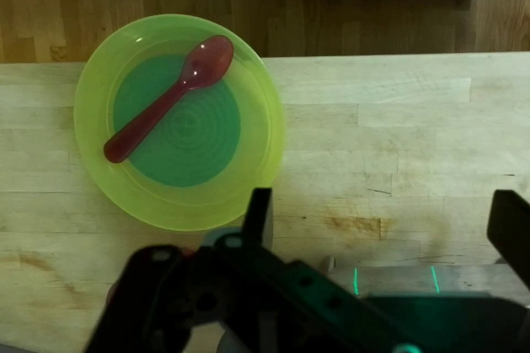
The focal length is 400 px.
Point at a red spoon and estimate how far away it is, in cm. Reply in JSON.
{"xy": [167, 102], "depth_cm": 35.7}
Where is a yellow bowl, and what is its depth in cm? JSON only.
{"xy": [259, 125], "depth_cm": 35.9}
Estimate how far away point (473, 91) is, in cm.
36.5
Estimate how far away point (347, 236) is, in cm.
40.8
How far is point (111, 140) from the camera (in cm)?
36.2
